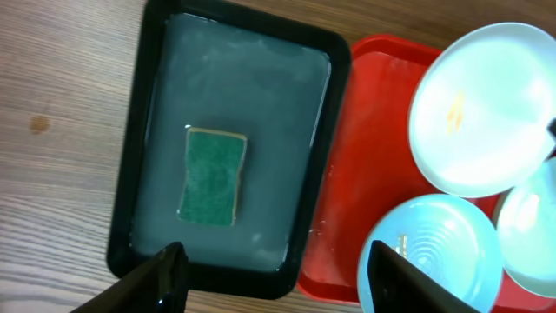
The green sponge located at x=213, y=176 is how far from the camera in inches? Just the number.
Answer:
10.7
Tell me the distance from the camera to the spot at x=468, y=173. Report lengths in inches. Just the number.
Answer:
12.8
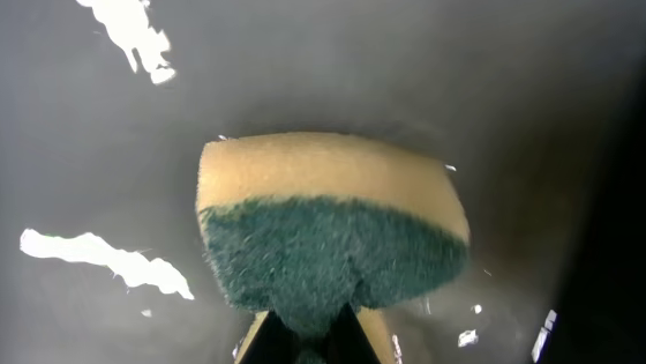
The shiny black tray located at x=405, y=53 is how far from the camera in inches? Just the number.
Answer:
3.3
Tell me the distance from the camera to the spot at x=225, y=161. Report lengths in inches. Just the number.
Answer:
3.3
